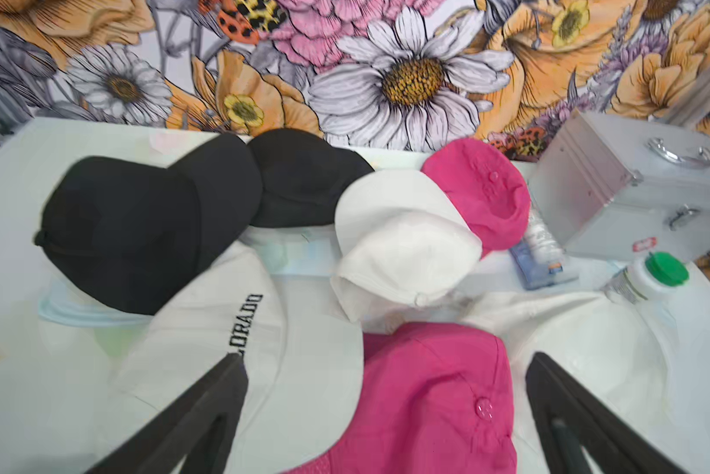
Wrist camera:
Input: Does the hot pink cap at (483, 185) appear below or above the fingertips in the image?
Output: Above
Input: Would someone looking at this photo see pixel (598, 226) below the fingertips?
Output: No
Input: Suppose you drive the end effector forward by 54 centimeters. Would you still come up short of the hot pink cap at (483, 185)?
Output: No
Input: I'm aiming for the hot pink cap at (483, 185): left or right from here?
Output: right
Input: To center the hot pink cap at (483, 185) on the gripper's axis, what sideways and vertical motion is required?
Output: 15.1 centimeters to the right and 9.8 centimeters down
